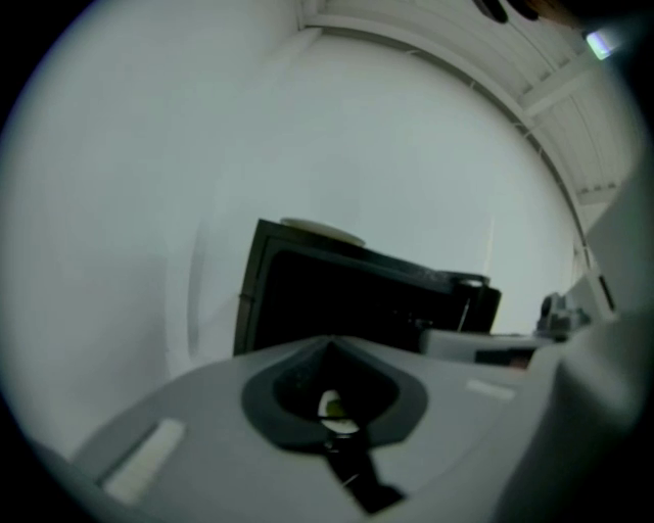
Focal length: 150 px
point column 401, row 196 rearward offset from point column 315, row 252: 14 inches
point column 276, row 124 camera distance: 20 inches
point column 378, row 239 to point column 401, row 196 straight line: 8 inches
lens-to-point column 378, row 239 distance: 22 inches
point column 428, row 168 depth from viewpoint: 22 inches
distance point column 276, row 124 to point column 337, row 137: 11 inches
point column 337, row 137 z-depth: 21 inches
